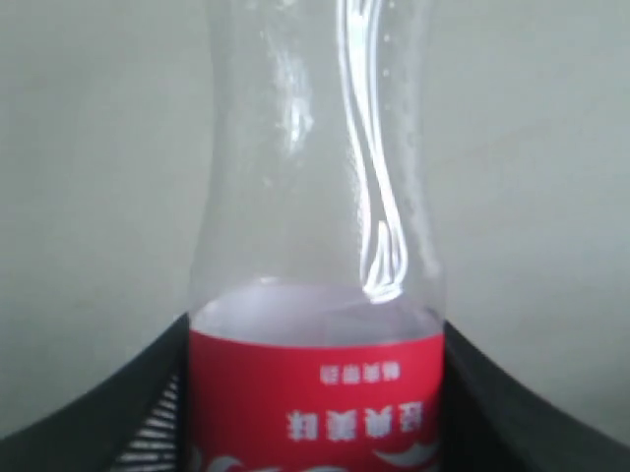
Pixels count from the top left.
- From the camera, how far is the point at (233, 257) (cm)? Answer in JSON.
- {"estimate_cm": 20.4}
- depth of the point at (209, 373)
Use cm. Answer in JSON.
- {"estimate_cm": 8.4}
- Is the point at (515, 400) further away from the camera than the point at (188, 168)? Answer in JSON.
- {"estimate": false}
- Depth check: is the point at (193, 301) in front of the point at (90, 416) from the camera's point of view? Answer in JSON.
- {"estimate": false}
